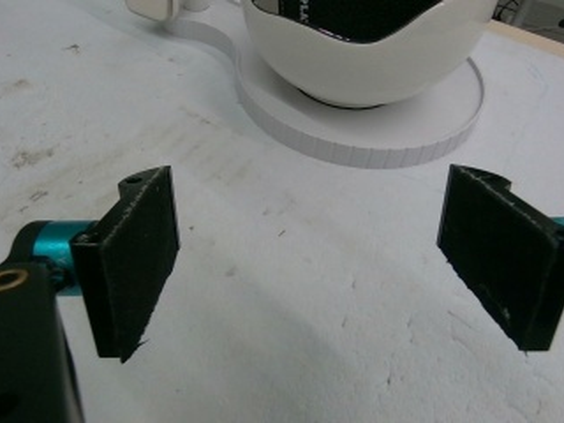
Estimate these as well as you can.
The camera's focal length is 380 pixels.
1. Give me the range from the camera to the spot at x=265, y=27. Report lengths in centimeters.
approximately 19.0 centimeters
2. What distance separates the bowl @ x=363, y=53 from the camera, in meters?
approximately 0.173 meters
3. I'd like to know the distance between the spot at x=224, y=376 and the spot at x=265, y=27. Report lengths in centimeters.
approximately 16.2 centimeters
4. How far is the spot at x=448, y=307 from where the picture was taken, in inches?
approximately 6.6 inches
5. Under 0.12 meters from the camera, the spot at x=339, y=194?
no
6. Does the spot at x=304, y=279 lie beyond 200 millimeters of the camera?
no
